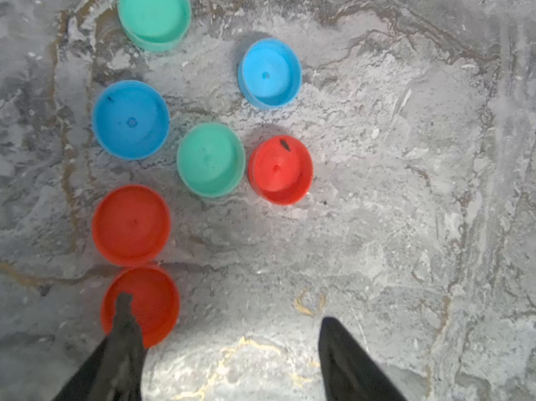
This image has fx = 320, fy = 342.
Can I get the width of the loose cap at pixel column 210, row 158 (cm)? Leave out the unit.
2.7
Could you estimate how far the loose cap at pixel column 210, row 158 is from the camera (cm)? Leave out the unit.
12.4
